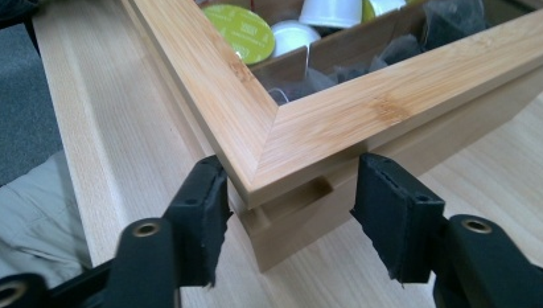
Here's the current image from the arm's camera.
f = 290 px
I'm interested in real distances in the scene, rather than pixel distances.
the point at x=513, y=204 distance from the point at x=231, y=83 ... 20.5 cm
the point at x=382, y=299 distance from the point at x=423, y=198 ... 11.8 cm
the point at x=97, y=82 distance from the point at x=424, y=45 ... 26.7 cm
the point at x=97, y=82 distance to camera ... 25.6 cm
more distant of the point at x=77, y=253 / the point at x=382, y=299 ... the point at x=77, y=253
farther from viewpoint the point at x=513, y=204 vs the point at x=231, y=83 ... the point at x=513, y=204
